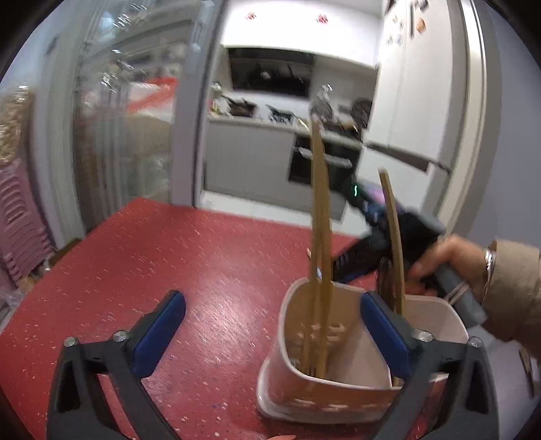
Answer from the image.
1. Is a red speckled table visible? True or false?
True
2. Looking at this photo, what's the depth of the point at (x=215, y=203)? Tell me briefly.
About 189.2 cm from the camera.
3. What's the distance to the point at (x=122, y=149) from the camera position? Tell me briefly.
About 51.3 cm.
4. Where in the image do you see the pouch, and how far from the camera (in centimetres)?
I can't find the pouch in this picture.
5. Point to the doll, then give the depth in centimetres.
This image doesn't seem to have a doll in it.
